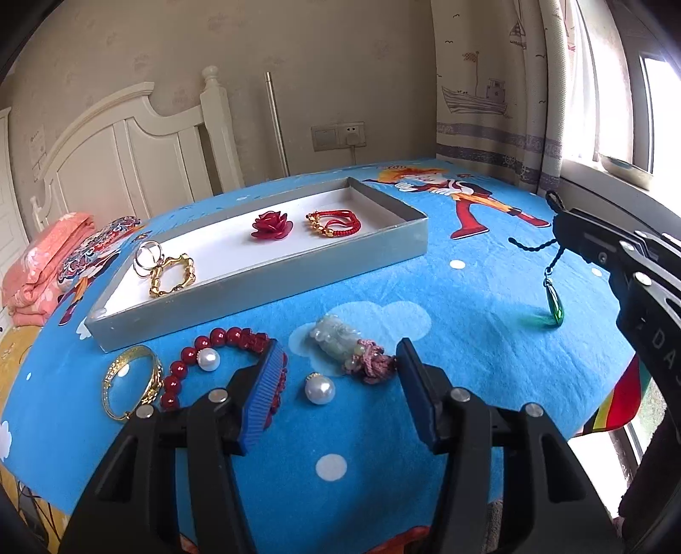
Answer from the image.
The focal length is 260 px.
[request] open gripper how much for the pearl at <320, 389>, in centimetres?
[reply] ~1.4 centimetres
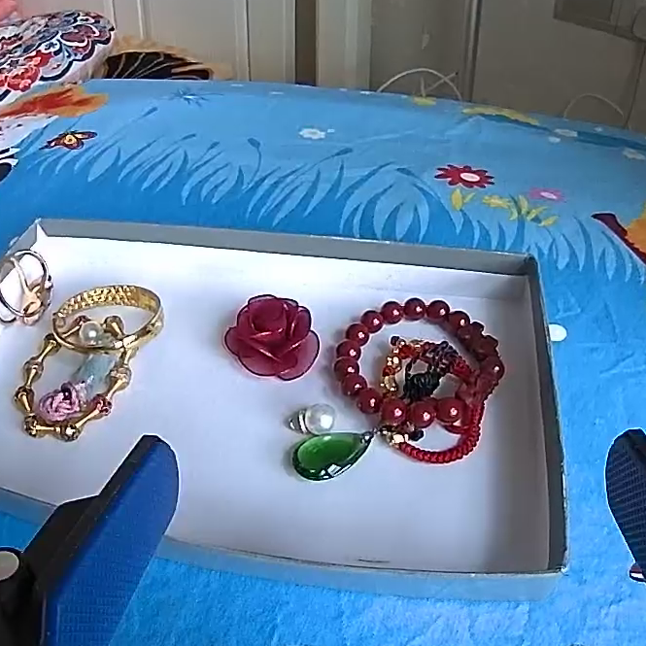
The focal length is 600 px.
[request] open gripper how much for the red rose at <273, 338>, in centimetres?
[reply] ~4.2 centimetres
